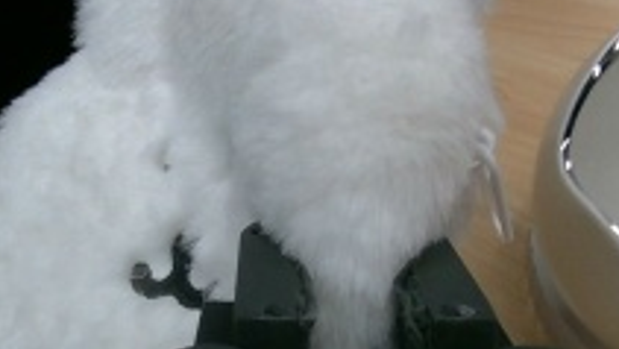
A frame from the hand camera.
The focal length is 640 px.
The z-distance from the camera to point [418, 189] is 3.3 inches.
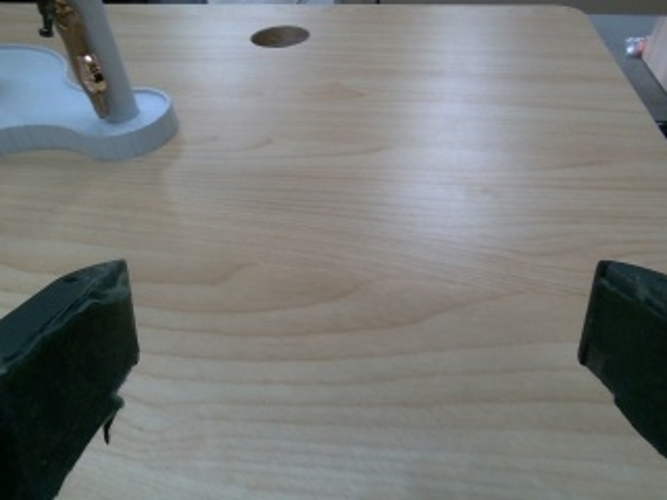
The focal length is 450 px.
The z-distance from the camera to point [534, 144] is 9.9 inches.
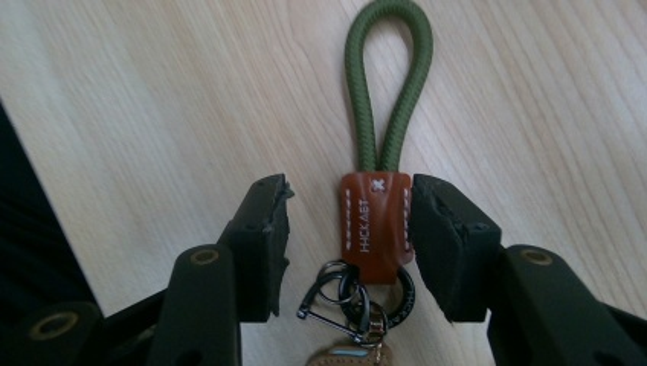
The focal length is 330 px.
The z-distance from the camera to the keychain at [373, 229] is 4.7 inches.
